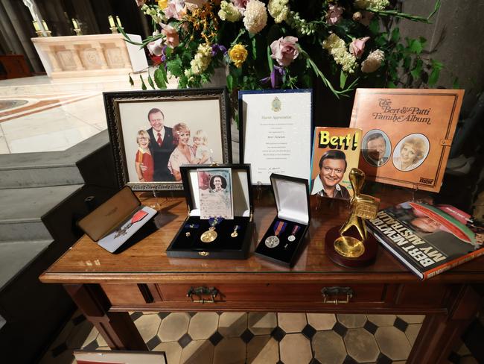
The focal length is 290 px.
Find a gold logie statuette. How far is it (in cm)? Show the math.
Pixel: (357, 218)
Opposite edges: (349, 257), (364, 172)
Apparent size = √((364 − 349)² + (257 − 172)²) = 86 px
Physical size ≈ 19.2 cm
Distance from the camera = focal length × physical size / apparent size = 290 × 19.2 / 86 = 64.7 cm
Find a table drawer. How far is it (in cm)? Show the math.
Pixel: (269, 292)
Opposite edges: (155, 294), (386, 294)
Apparent size = 386 − 155 = 231 px
Physical size ≈ 60.9 cm
Distance from the camera = focal length × physical size / apparent size = 290 × 60.9 / 231 = 76.5 cm
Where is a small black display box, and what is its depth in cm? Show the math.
Pixel: (225, 227)
Opposite edges: (199, 257), (238, 164)
Apparent size = √((238 − 199)² + (257 − 164)²) = 101 px
Physical size ≈ 27.2 cm
Distance from the camera = focal length × physical size / apparent size = 290 × 27.2 / 101 = 78.1 cm
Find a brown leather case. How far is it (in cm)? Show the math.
Pixel: (109, 214)
Opposite edges: (86, 233), (135, 195)
Apparent size = √((135 − 86)² + (233 − 195)²) = 62 px
Physical size ≈ 17.3 cm
Distance from the camera = focal length × physical size / apparent size = 290 × 17.3 / 62 = 80.9 cm
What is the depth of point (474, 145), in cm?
100.2
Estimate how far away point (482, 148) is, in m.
1.004
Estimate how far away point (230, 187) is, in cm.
78.3
